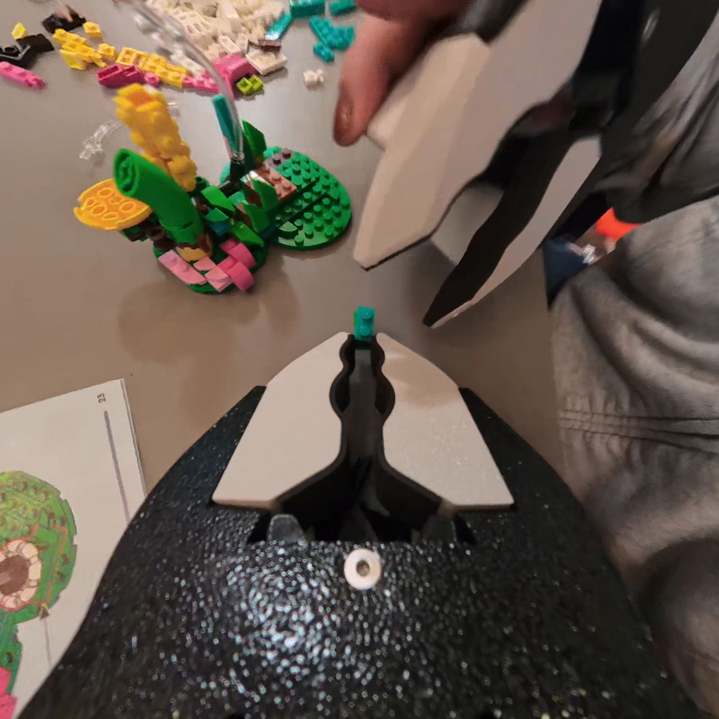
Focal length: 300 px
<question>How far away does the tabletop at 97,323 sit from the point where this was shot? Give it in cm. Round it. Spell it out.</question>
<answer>Fourteen centimetres.</answer>
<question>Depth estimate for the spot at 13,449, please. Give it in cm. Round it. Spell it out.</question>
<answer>Twelve centimetres.</answer>
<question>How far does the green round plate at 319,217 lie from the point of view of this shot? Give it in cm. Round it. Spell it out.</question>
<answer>Eighteen centimetres.</answer>
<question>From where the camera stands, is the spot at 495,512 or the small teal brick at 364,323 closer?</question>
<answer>The spot at 495,512.</answer>
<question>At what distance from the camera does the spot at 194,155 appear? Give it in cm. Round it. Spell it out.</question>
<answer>Eighteen centimetres.</answer>
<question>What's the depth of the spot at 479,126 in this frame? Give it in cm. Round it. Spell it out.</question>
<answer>Eight centimetres.</answer>
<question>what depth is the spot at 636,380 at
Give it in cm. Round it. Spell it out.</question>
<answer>Eighteen centimetres.</answer>
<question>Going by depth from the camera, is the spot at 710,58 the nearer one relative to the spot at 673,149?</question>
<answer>Yes.</answer>
